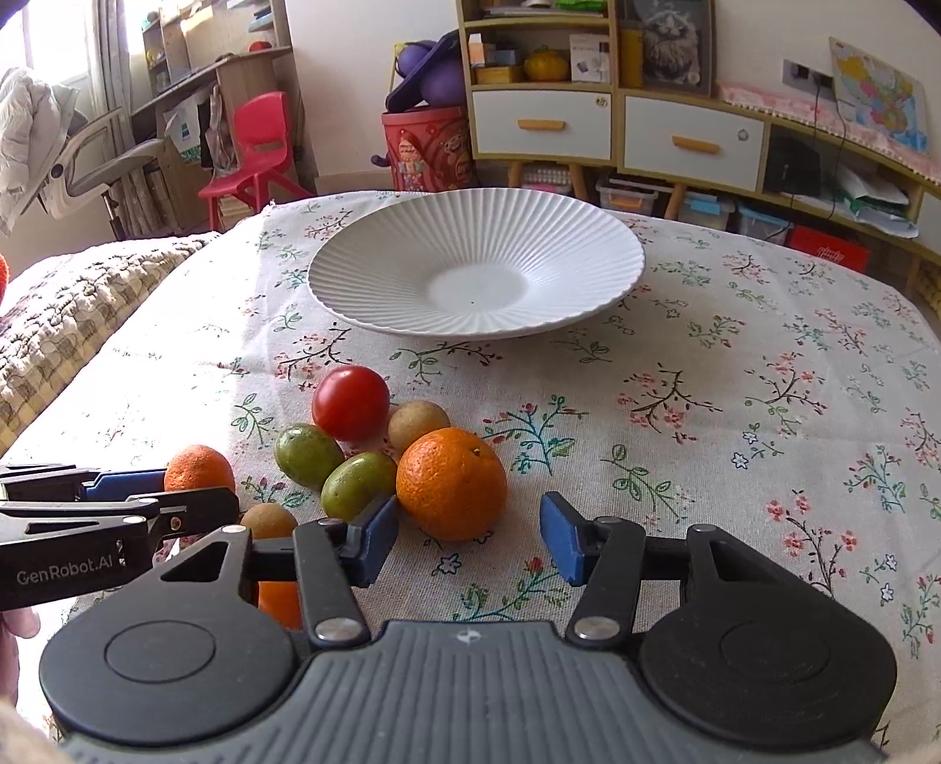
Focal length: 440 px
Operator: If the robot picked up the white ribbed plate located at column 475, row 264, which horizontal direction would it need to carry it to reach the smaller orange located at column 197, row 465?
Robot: Left.
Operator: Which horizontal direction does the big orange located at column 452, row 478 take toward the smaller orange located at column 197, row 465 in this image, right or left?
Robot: Left.
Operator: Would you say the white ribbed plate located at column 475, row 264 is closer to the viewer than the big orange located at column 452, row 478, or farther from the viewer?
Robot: Farther.
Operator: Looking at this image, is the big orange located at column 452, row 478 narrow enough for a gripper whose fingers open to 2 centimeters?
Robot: Nope.
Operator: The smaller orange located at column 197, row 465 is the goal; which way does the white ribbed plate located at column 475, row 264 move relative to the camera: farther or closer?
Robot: Closer.
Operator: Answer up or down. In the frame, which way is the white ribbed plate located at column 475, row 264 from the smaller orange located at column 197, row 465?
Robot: Up.
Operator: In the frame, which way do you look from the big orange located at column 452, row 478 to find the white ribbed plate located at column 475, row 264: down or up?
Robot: Up.
